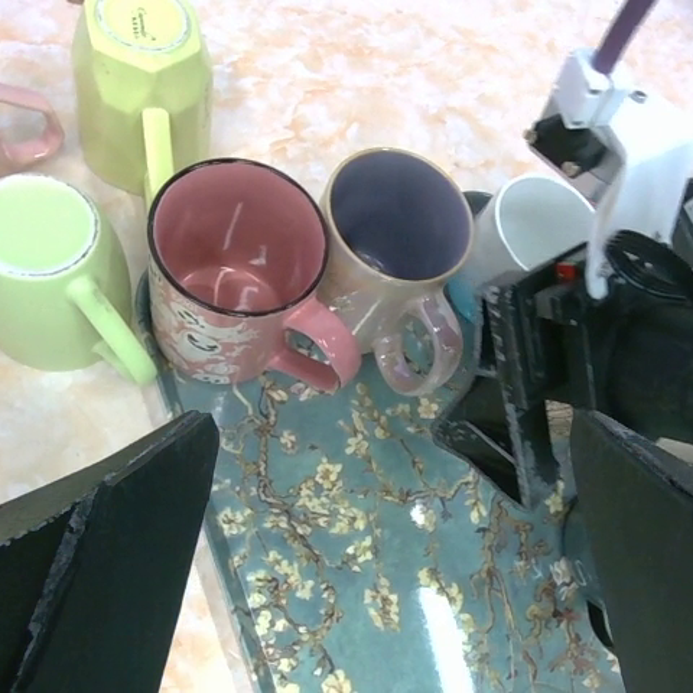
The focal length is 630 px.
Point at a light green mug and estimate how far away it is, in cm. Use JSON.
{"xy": [42, 259], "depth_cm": 28.8}
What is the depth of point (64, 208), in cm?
29.8
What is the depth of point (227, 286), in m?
0.40
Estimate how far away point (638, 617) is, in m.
0.11
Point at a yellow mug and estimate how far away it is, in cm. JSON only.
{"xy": [140, 58], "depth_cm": 33.2}
